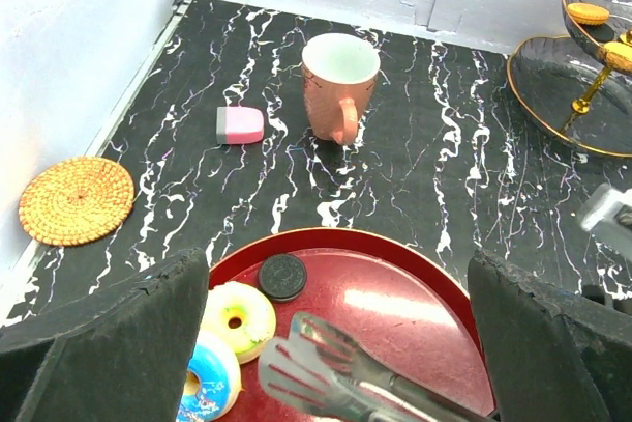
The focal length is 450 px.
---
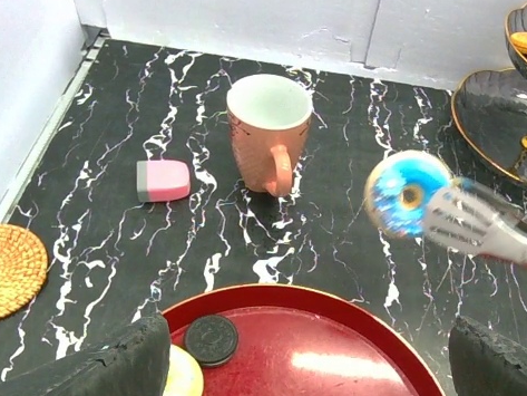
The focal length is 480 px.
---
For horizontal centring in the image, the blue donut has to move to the left.
